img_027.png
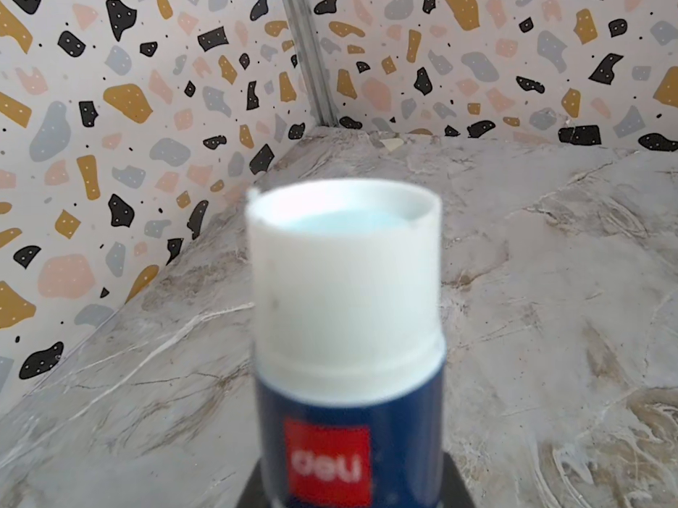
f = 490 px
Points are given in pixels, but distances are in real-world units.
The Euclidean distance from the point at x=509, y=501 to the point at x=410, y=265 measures 35 cm.
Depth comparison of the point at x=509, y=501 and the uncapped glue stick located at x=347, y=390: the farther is the point at x=509, y=501.
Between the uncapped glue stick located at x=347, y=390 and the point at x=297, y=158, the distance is 74 cm.
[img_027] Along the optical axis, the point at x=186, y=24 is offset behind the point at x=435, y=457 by 57 cm.
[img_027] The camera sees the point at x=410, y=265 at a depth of 5 cm.
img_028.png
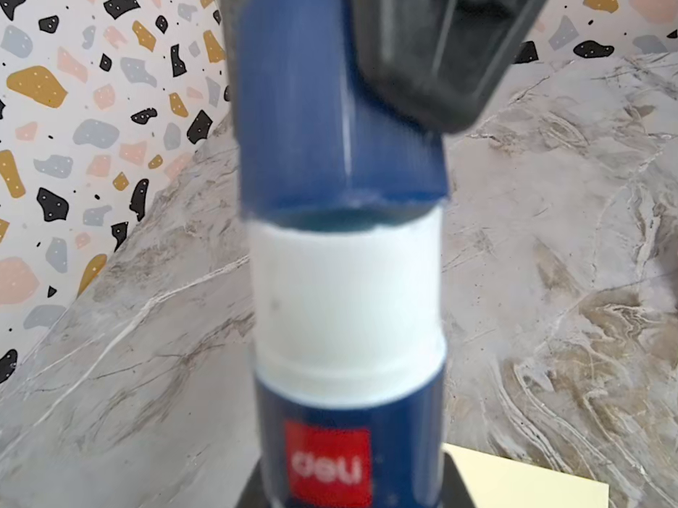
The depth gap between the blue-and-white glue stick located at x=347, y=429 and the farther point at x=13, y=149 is 48 cm.
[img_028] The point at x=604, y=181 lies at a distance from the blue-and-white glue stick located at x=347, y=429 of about 47 cm.
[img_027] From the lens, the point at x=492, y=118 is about 74 cm away.
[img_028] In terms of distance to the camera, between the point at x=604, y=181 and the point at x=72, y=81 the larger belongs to the point at x=72, y=81.
